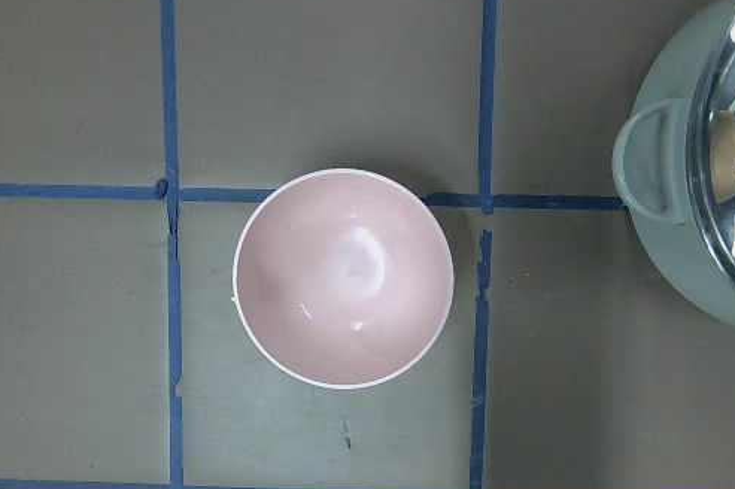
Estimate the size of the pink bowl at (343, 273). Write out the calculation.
True size ≈ 15.0 cm
Edge pixels: (342, 169), (342, 388)
Size in pixels = 388 - 169 = 219 px
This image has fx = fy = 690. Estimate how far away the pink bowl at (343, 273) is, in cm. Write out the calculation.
Distance = focal length · true size / size in pixels = 690 · 15.0 / 219 = 47.3 cm
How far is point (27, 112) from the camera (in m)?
0.515
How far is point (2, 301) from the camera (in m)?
0.533
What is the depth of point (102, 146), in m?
0.517
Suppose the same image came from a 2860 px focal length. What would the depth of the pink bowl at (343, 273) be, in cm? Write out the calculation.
Distance = focal length · true size / size in pixels = 2860 · 15.0 / 219 = 195.9 cm
